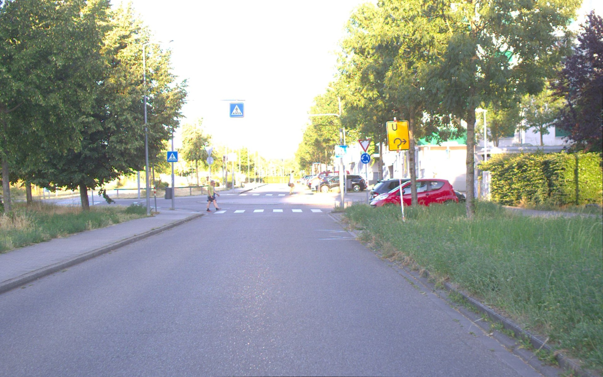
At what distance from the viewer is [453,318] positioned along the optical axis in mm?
11997

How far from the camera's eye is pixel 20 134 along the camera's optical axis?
95.7 feet

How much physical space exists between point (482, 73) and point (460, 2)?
1.87m

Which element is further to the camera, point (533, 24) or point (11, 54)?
point (11, 54)

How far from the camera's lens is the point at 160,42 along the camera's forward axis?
46.4m

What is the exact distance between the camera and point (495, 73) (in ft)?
83.6

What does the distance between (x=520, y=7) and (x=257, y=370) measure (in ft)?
55.6

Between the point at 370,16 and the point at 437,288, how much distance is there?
2400 cm

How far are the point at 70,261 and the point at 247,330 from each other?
9.64 meters

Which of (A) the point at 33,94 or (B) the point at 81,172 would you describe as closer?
(A) the point at 33,94

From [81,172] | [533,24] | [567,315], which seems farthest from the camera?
[81,172]

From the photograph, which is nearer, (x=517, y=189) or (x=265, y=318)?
(x=265, y=318)

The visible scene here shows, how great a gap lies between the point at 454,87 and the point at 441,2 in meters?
2.05

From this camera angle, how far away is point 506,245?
16147 mm

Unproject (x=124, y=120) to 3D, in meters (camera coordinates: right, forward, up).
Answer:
(-7.23, 44.49, 2.63)

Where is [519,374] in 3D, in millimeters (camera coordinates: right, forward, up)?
(1749, 8546, -1498)

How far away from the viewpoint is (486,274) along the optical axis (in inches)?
493

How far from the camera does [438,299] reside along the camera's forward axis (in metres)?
13.9

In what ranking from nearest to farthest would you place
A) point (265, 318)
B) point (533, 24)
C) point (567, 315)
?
point (567, 315) < point (265, 318) < point (533, 24)

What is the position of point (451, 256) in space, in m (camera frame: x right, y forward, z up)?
(2.09, 14.76, -0.97)

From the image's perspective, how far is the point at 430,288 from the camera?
15.4m

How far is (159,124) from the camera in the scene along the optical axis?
44231 millimetres

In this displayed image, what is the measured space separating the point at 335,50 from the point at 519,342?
95.3 feet
